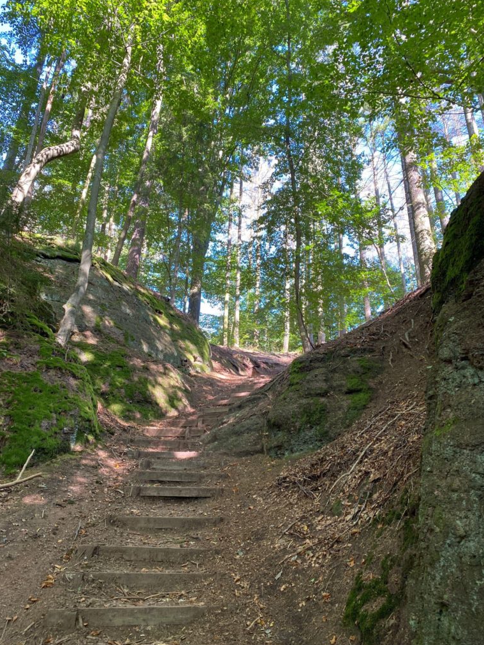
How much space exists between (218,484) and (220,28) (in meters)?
12.7

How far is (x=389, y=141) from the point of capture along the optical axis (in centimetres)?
843

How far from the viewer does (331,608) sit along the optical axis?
2575 mm

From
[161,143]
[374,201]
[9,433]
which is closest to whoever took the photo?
[9,433]

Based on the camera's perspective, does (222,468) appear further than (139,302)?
No

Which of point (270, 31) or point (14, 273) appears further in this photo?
point (270, 31)

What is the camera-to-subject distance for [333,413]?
5.50 m

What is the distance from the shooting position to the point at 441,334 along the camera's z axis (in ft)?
9.18

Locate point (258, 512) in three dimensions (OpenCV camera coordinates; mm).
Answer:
(220, 2515, 4530)

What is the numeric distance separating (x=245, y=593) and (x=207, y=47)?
16610mm

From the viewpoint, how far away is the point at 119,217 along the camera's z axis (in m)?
24.3

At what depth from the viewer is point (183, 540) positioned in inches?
163

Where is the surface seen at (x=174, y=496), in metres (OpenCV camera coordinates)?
(-1.04, 2.68, 5.26)

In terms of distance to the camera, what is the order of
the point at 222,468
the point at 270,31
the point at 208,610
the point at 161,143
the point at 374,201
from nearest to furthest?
the point at 208,610 → the point at 222,468 → the point at 270,31 → the point at 374,201 → the point at 161,143

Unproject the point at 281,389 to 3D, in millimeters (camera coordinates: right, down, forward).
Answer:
(857, 1446, 7413)

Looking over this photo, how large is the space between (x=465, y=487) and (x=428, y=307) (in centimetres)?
494

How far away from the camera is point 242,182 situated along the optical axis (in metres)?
28.1

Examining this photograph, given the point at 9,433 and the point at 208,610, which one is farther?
the point at 9,433

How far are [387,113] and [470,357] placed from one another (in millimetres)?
7252

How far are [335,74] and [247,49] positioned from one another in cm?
1303

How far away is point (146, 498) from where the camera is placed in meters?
5.22

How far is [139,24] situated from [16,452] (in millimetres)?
10065

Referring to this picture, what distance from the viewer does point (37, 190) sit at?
15.1 m
